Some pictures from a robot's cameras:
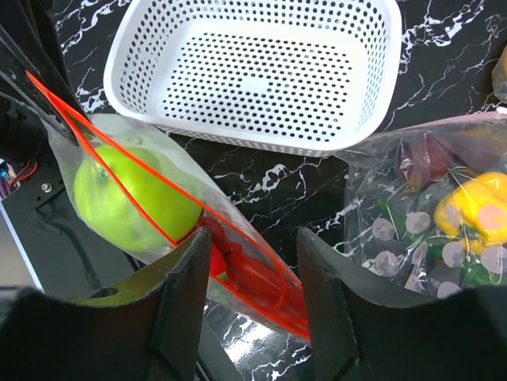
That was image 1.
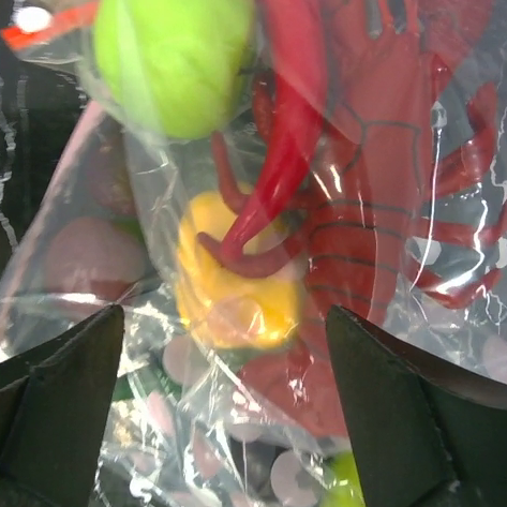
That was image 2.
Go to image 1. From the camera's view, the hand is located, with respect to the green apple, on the right.
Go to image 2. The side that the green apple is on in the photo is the left.
